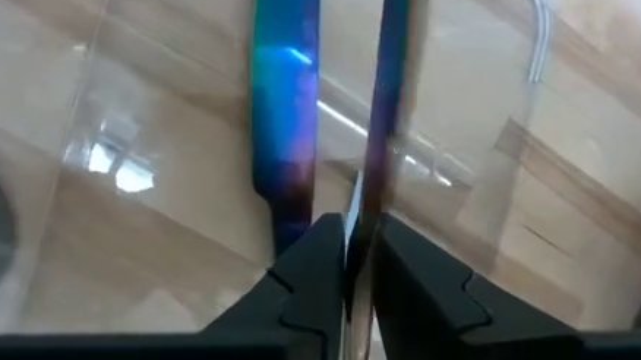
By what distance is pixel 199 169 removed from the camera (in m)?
0.147

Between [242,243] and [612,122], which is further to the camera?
[612,122]

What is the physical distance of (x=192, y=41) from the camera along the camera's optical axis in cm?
14.4

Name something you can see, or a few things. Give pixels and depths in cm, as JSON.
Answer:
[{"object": "thin shiny utensil", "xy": [395, 70], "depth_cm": 16.3}]

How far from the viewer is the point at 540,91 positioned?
17.9 centimetres

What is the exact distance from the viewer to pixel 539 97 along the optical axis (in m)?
0.179

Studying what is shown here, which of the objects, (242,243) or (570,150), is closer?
(242,243)

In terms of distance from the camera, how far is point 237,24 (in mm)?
147

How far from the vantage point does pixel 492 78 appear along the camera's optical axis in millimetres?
173

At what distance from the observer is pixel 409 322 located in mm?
77

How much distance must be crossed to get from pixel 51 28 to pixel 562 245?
0.192 meters

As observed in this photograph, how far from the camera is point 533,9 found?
17.5 cm

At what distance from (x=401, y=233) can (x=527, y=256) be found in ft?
0.371

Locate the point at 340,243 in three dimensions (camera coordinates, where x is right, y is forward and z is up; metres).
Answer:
(0.004, 0.089, -0.012)

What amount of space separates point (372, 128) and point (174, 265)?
7.8 cm

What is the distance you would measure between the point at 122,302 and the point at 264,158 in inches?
2.39

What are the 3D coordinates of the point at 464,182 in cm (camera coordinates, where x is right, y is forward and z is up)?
(5.2, 17.3, -0.1)

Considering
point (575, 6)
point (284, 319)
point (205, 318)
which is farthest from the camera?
point (575, 6)
